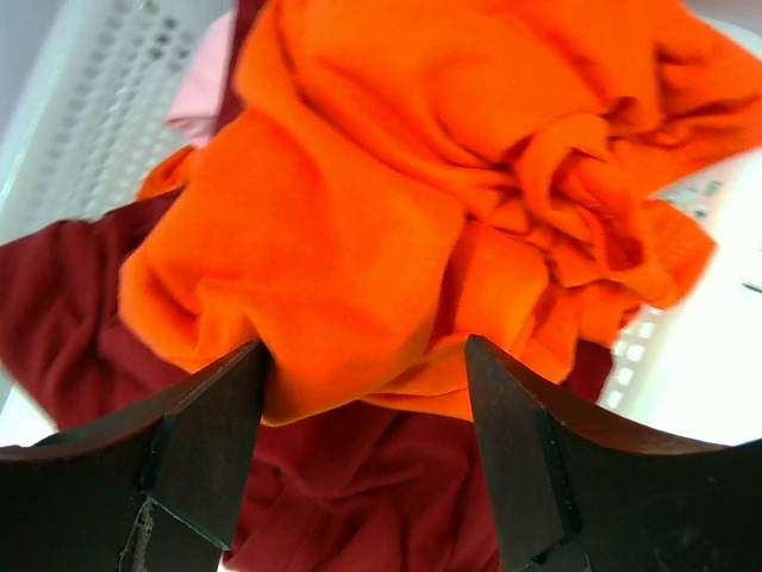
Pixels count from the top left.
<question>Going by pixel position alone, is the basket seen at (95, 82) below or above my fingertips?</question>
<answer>Above.</answer>
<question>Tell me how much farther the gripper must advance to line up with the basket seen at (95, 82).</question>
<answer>Approximately 189 mm.</answer>
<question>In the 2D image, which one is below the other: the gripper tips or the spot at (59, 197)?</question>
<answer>The gripper tips.</answer>
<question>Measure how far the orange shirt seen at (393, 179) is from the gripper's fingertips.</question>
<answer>Approximately 58 mm.</answer>
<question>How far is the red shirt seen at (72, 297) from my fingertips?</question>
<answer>Approximately 174 mm.</answer>
